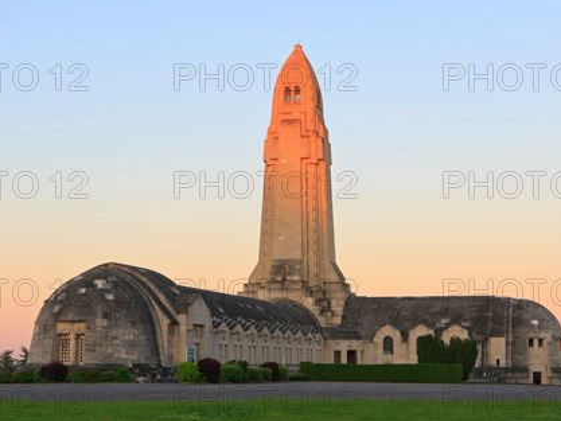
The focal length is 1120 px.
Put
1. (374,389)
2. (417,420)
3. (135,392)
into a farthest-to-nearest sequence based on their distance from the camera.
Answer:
(374,389), (135,392), (417,420)

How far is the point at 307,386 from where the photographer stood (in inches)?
2365

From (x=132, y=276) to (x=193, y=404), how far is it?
39.7 meters

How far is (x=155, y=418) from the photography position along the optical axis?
29197 millimetres

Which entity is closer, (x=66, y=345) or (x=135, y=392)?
(x=135, y=392)

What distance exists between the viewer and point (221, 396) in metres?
43.4

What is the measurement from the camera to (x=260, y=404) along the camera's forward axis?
123 feet

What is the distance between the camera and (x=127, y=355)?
2756 inches

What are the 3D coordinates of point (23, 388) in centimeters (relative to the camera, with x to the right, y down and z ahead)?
(-1150, 795, 5053)

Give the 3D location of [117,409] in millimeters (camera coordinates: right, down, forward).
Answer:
(-4713, 5768, 32618)

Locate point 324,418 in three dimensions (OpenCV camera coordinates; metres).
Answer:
(1.21, 5.70, 30.64)

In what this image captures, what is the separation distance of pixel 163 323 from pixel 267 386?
15410 mm

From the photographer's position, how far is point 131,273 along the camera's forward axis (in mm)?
75701

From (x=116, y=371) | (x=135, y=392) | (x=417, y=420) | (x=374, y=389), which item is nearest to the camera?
(x=417, y=420)

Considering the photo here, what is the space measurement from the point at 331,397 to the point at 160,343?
30526 millimetres

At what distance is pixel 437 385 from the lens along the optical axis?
6863 cm

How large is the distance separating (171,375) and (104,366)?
4.52m

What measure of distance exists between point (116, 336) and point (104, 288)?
3762 millimetres

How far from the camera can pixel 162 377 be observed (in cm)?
7027

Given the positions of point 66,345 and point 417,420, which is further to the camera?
point 66,345

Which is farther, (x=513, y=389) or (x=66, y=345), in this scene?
(x=66, y=345)

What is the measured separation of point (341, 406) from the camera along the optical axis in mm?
36496

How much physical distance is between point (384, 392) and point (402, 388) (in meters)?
7.42
